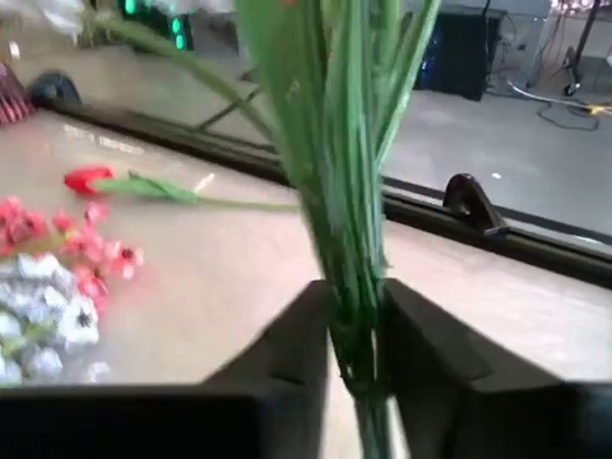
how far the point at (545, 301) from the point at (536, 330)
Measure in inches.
Roughly 1.3 in.
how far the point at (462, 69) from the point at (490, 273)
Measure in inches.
Roughly 104.2 in.
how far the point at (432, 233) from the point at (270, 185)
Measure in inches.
Roughly 7.2 in.
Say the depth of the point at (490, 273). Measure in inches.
Its depth is about 13.5 in.
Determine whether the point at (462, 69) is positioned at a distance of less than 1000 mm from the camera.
No
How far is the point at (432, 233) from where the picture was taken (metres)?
Its depth is about 0.388 m.
